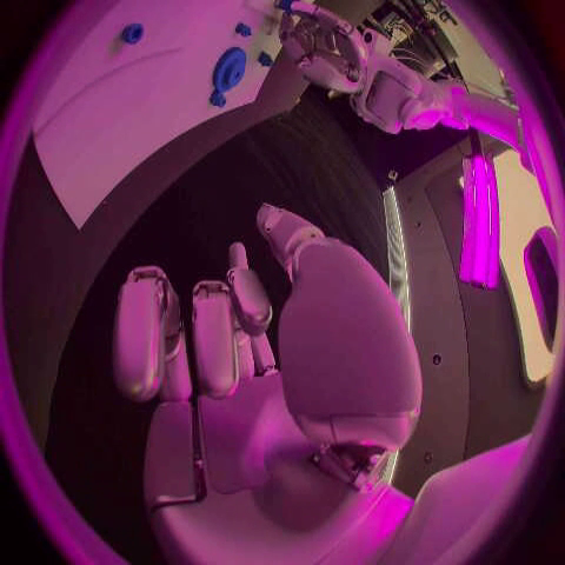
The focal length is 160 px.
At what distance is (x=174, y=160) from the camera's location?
8.17 inches

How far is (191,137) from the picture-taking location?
7.93 inches

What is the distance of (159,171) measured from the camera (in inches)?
7.40

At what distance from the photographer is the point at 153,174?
180mm

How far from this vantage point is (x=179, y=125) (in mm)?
156

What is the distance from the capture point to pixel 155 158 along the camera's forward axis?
16.1 cm

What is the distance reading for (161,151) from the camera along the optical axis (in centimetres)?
16.2
